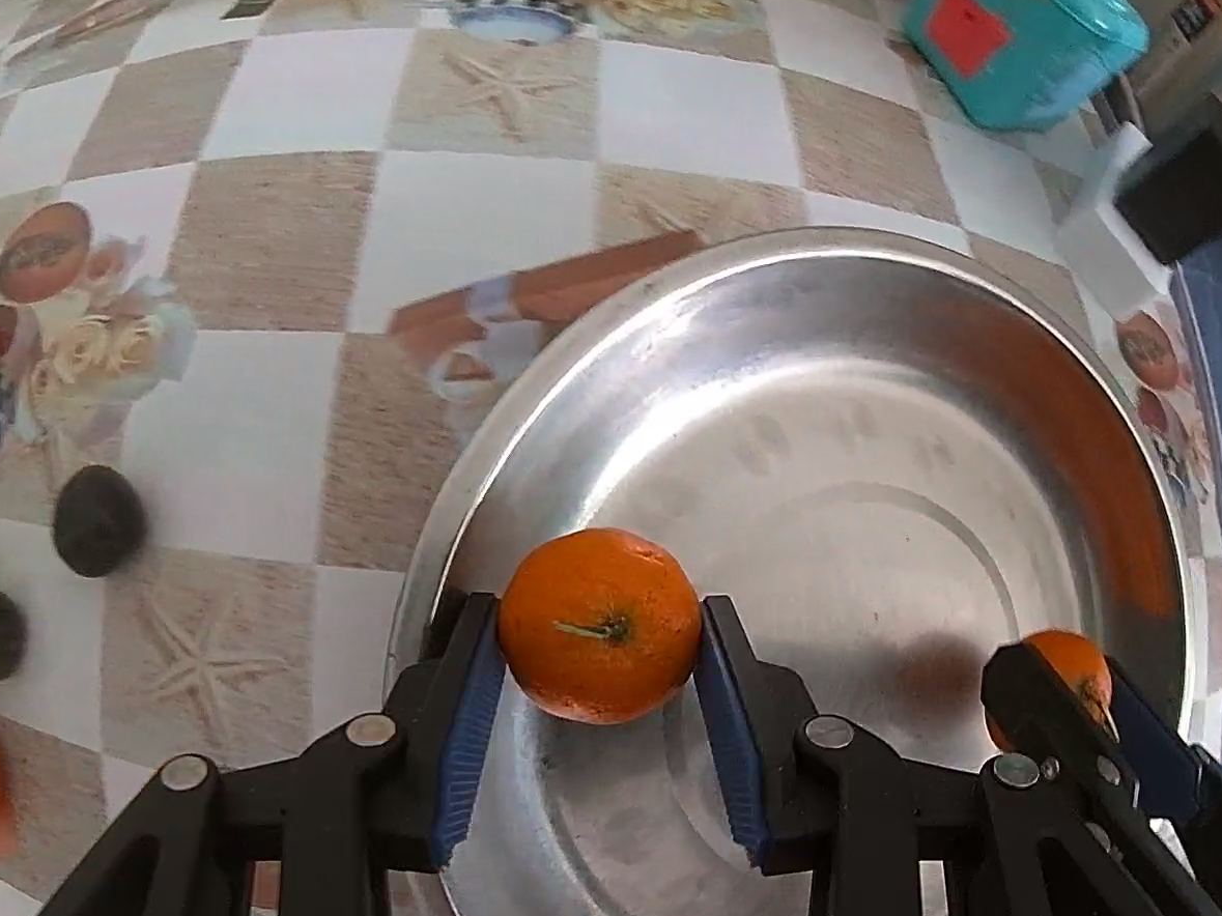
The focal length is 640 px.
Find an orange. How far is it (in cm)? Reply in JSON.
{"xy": [600, 612], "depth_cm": 9.9}
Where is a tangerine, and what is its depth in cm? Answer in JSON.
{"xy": [1073, 655], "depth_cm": 11.7}
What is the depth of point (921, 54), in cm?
22.2
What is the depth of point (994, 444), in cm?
16.7
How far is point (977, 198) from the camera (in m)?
0.20
